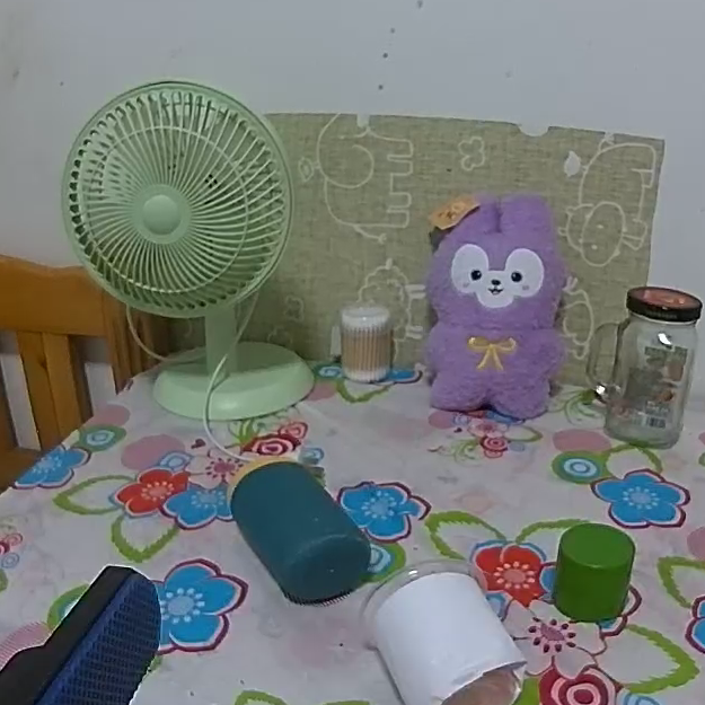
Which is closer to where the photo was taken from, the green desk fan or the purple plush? The closer one is the green desk fan.
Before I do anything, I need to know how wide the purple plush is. Best guess: 126 mm.
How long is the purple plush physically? I'd say 216 mm.
